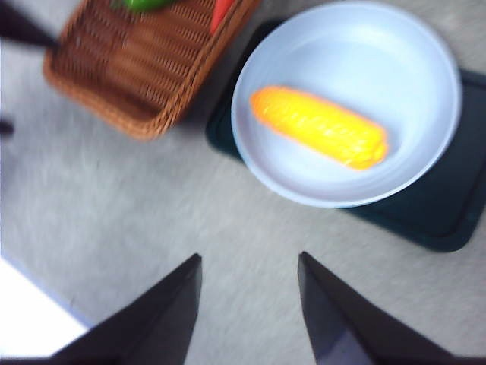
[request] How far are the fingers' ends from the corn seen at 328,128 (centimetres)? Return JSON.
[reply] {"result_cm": 20.7}
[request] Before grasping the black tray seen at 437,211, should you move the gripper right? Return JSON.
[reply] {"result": true}
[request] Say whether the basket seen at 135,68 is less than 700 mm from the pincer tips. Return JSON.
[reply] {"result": true}
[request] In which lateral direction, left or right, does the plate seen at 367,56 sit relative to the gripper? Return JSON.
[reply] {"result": "right"}
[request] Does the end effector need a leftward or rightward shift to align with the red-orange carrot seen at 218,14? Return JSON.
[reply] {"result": "left"}
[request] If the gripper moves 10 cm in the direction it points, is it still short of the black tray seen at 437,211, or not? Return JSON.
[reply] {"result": true}
